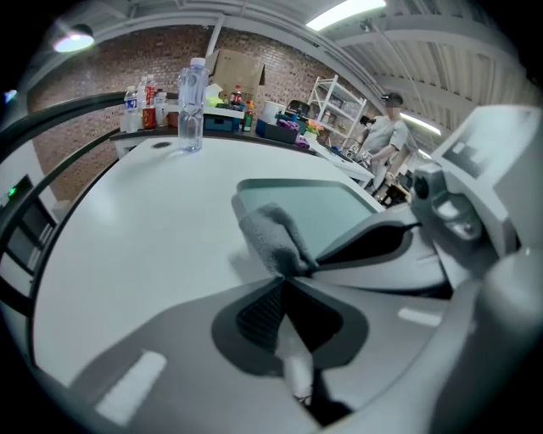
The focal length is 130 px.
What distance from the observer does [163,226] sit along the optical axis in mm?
123

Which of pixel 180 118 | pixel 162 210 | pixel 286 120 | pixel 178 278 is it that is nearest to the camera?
pixel 178 278

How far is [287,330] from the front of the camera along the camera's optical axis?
105 millimetres

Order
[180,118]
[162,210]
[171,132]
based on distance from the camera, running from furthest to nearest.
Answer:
1. [171,132]
2. [180,118]
3. [162,210]

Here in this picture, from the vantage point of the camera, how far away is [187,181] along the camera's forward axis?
193mm

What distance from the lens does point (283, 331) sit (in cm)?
10.4

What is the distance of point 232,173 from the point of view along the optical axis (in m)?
0.25

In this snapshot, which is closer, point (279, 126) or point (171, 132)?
point (171, 132)

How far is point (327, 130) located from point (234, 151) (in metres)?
3.25

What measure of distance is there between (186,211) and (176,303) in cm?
11.2

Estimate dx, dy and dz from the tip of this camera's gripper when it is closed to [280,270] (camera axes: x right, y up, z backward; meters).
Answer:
(-0.004, 0.001, -0.004)

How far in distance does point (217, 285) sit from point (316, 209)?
204mm

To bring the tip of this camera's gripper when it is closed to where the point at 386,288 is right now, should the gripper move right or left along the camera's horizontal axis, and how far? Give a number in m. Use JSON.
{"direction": "right", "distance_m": 0.057}

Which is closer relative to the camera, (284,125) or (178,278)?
(178,278)

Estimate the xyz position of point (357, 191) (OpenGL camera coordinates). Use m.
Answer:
(0.289, 0.083, -0.403)

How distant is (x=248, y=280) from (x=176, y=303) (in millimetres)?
68

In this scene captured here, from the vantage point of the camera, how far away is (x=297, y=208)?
0.22 metres

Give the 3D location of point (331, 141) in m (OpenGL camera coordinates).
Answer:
(1.422, 1.913, -2.859)

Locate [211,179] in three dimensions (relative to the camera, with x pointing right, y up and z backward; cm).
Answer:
(-11.9, 6.7, -21.6)

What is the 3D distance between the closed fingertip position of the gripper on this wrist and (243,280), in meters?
0.04

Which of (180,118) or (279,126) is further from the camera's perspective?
(279,126)

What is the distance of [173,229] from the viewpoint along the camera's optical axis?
0.13 meters

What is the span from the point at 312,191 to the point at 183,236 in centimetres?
26.2

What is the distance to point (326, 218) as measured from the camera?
0.23m

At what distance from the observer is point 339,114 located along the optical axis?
2.17 metres

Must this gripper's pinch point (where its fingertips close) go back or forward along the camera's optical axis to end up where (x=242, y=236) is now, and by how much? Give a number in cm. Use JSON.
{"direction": "forward", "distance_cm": 4.0}

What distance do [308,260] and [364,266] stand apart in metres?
0.05
